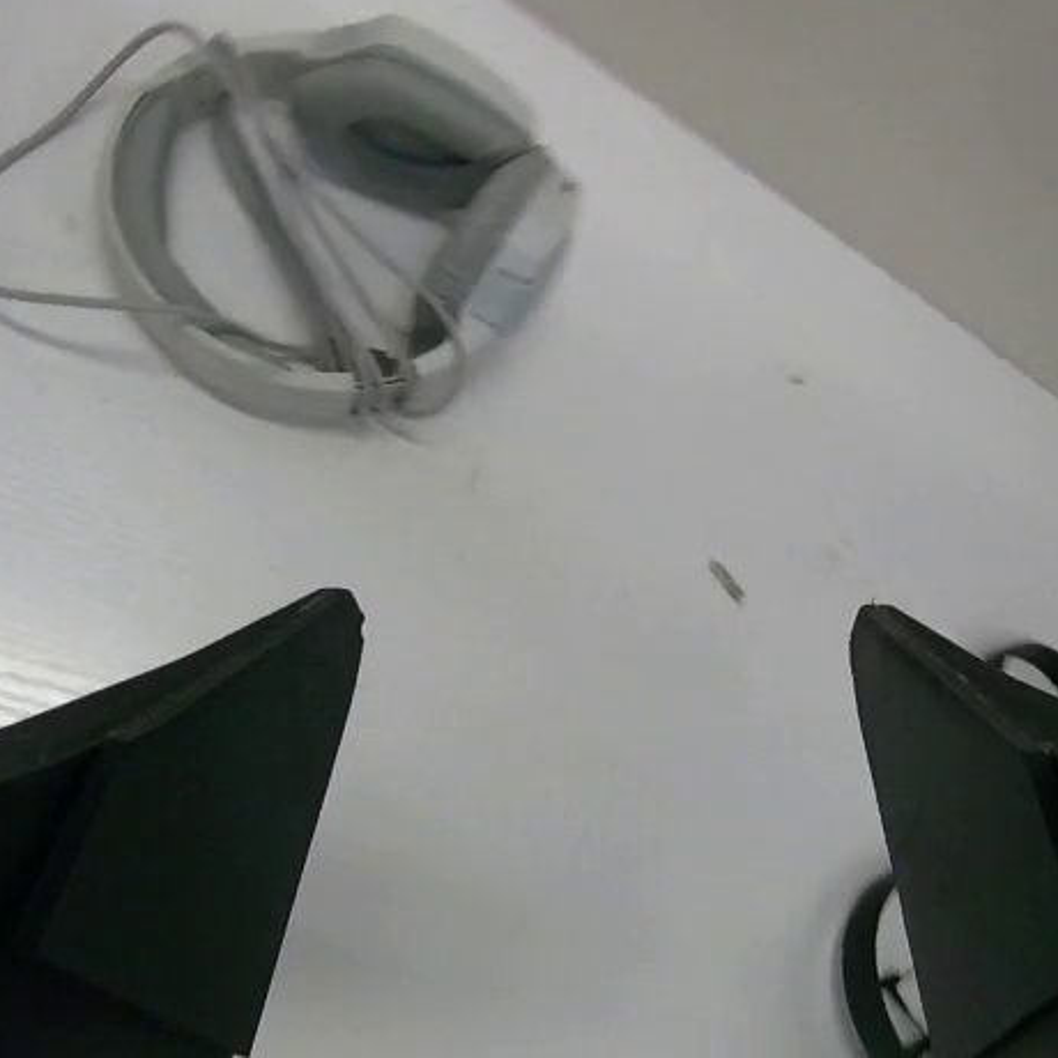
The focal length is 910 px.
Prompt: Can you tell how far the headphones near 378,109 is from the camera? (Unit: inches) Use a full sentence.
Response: In camera coordinates, the headphones near 378,109 has a depth of 17.1 inches.

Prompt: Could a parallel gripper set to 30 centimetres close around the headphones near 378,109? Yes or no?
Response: yes

